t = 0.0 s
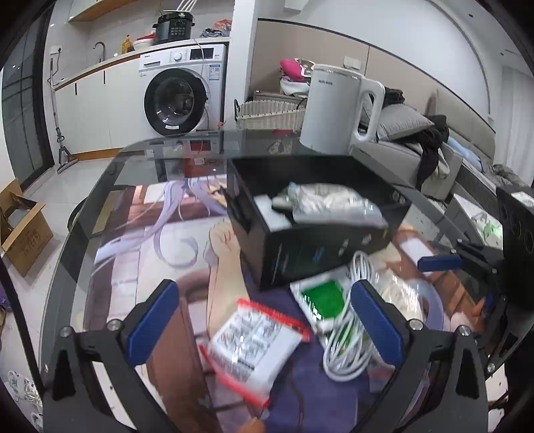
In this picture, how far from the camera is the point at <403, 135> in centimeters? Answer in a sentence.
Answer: The image puts the point at <403, 135> at a depth of 112.6 cm.
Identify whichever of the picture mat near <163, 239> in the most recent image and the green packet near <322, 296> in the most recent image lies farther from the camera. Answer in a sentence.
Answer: Of the picture mat near <163, 239> in the most recent image and the green packet near <322, 296> in the most recent image, the more distant from the viewpoint is the picture mat.
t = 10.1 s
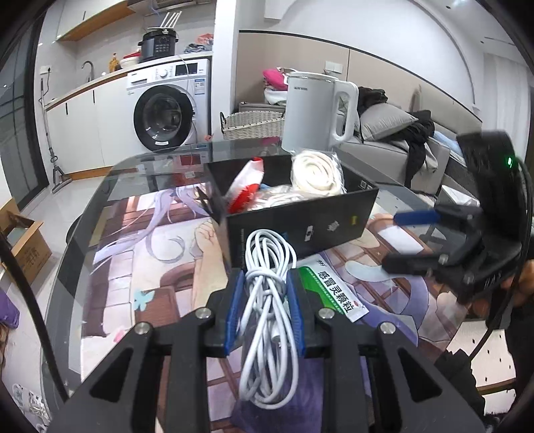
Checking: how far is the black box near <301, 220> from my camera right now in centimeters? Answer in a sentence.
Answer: In this image, the depth of the black box near <301, 220> is roughly 18.1 cm.
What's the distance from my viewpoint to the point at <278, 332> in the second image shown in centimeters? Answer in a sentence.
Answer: Relative to the camera, the point at <278, 332> in the second image shown sits at a depth of 9.6 cm.
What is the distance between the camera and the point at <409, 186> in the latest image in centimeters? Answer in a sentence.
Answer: Measured from the camera, the point at <409, 186> in the latest image is 135.3 cm away.
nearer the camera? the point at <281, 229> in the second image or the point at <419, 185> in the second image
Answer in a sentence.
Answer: The nearer to the camera, of the point at <281, 229> in the second image and the point at <419, 185> in the second image, is the point at <281, 229> in the second image.
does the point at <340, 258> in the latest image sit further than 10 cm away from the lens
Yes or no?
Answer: yes
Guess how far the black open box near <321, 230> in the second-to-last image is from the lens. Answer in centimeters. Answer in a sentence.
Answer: The distance from the camera to the black open box near <321, 230> in the second-to-last image comes out to 14.7 cm.
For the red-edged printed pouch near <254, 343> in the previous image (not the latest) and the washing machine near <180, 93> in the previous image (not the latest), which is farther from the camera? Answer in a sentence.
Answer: Out of the red-edged printed pouch near <254, 343> in the previous image (not the latest) and the washing machine near <180, 93> in the previous image (not the latest), the one further from the camera is the washing machine.
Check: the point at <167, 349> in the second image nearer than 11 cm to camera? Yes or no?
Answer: yes
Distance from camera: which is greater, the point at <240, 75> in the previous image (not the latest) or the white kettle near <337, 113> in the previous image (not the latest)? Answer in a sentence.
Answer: Comparing the white kettle near <337, 113> in the previous image (not the latest) and the point at <240, 75> in the previous image (not the latest), the more distant object is the point at <240, 75> in the previous image (not the latest).
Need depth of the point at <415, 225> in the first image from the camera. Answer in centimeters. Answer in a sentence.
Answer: The camera is separated from the point at <415, 225> in the first image by 28.5 cm.
